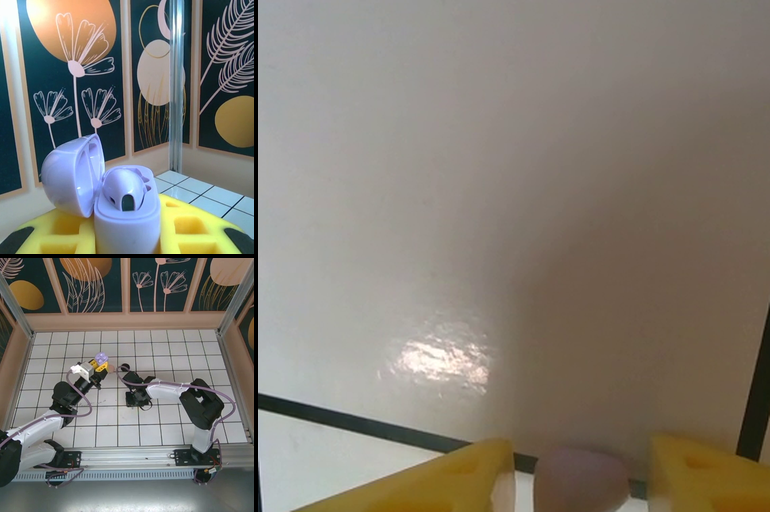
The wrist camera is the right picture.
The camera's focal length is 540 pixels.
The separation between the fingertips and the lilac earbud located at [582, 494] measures 0.5 centimeters.
